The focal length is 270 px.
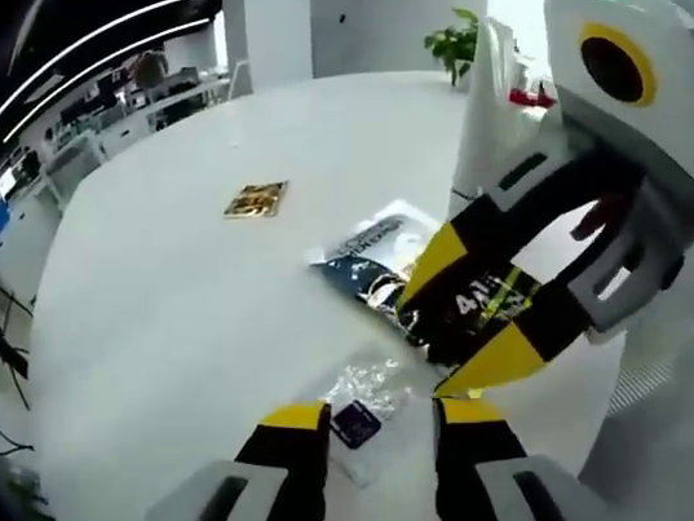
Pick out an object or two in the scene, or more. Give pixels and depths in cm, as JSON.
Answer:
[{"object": "dark packet", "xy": [503, 297], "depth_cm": 17.8}]

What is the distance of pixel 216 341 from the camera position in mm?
171

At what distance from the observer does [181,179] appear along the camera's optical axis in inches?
14.42

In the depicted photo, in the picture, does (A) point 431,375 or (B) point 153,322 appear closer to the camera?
(A) point 431,375

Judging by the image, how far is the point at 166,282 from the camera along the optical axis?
0.214 meters

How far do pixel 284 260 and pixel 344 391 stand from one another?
0.118 m

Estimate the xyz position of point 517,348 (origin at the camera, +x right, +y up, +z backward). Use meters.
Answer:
(0.061, -0.031, -0.081)

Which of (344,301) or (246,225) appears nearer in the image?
(344,301)

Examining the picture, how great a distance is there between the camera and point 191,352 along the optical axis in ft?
0.542

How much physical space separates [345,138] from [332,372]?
361 millimetres

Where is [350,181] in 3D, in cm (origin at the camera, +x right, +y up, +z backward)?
(0.3, 9.0, -30.5)

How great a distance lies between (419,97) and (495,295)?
0.685 m

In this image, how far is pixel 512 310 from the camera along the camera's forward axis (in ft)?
0.555

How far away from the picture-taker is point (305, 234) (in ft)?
0.797

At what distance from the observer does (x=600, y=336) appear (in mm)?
61

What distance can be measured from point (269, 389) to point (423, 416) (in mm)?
91

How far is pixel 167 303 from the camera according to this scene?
0.647 feet

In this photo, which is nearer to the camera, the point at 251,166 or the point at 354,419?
the point at 354,419
